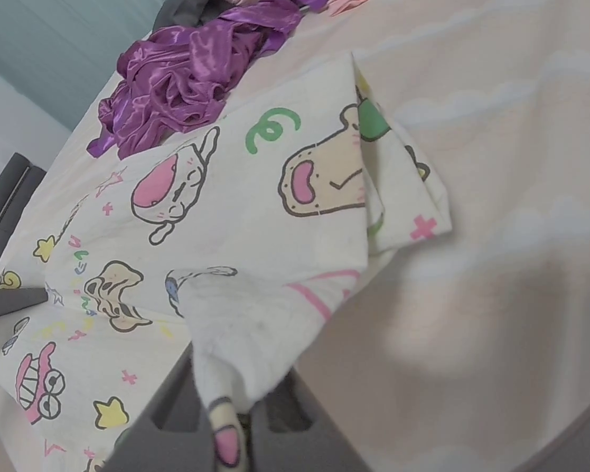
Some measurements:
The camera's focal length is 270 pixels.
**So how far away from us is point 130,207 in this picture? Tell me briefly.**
10.8 centimeters or so.

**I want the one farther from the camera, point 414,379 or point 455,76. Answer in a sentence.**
Point 455,76 is farther.

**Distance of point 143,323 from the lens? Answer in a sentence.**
I'd say 11.1 centimeters.

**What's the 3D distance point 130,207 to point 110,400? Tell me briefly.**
Straight line: 8.8 centimeters.

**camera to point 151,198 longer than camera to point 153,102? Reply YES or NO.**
NO

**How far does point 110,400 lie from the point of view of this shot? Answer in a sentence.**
It's about 9.4 centimeters away.

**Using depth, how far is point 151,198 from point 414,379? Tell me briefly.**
Roughly 12.2 centimeters in a straight line.

